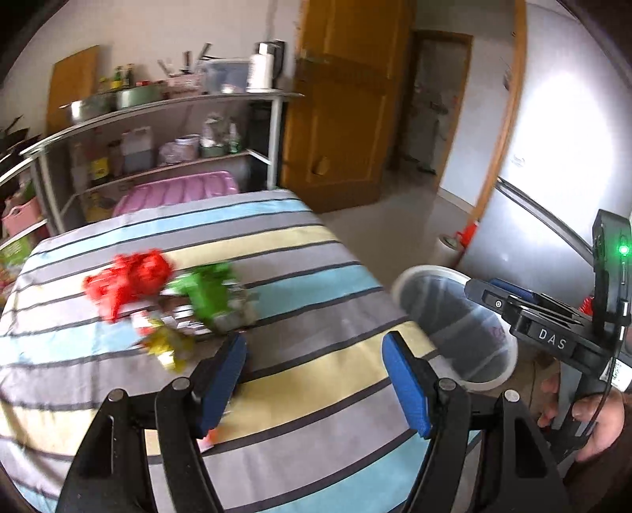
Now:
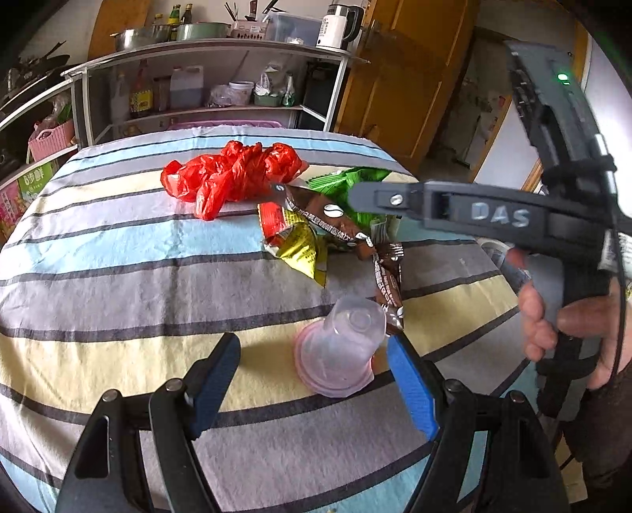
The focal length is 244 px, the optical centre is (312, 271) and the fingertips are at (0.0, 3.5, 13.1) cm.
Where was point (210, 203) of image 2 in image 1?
[112, 310]
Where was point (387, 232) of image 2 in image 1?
[241, 316]
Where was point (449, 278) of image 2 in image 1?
[318, 347]
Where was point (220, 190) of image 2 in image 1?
[116, 299]
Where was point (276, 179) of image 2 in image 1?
[152, 283]
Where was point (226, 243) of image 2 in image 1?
[126, 340]
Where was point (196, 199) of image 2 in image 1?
[106, 306]
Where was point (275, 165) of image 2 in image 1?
[146, 274]
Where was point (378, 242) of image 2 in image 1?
[228, 330]
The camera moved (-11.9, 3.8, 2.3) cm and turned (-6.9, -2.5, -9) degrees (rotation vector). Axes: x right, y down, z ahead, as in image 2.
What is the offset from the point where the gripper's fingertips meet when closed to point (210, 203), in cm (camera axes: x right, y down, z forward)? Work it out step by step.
Match in image 1: (112, 310)
Lens distortion: too large to triangulate
Estimated depth ≈ 16.5 cm
Right of the camera ≈ -7.6 cm
Down from the camera ≈ -5.0 cm
From the fingertips = (right, down, depth) - fingertips = (-7.6, -5.0, 16.5) - (0.0, 3.5, 13.1) = (-7.6, -8.5, 3.4) cm
If I closed now, would that point be between the fingertips? no
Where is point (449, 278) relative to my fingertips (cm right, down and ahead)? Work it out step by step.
Match in image 1: (318, 347)
Lens distortion: too large to triangulate
Estimated depth ≈ 19.7 cm
Right of the camera ≈ 12.5 cm
Down from the camera ≈ 0.6 cm
From the fingertips = (right, down, depth) - fingertips = (12.5, 0.6, 19.7) - (0.0, 3.5, 13.1) = (12.5, -2.9, 6.6) cm
If I closed now, would that point be between the fingertips? no
